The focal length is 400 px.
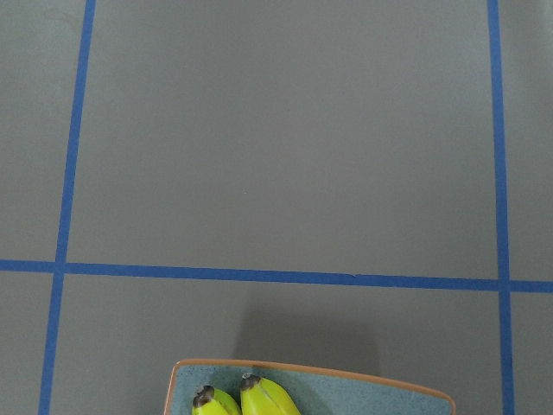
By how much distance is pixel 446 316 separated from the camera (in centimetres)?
35.8

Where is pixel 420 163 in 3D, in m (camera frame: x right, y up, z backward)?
(0.135, 0.043, -0.376)

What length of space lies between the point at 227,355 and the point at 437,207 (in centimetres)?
23.4

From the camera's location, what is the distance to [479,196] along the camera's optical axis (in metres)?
0.370

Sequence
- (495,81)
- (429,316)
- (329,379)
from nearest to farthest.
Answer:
(329,379)
(429,316)
(495,81)

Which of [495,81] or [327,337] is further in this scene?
[495,81]

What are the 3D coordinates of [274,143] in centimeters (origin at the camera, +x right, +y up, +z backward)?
(-0.2, 6.3, -38.3)

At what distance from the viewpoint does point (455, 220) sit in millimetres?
368

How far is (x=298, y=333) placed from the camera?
1.181 feet

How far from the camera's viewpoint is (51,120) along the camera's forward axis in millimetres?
393

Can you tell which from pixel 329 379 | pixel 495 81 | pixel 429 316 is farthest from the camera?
pixel 495 81

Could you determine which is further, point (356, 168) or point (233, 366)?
point (356, 168)

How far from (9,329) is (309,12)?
41.6cm

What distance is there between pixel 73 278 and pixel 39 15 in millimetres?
271

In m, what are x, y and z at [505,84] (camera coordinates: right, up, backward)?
(0.219, 0.120, -0.383)

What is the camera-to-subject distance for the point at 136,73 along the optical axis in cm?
39.6

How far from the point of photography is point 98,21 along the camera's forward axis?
1.329 ft

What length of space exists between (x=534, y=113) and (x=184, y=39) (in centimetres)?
34.6

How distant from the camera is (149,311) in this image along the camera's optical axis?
0.367m

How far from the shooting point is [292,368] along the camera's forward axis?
29.8cm

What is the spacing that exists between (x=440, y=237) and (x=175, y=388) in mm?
258

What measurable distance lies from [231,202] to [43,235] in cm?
18.0

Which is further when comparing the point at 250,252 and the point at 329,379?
the point at 250,252
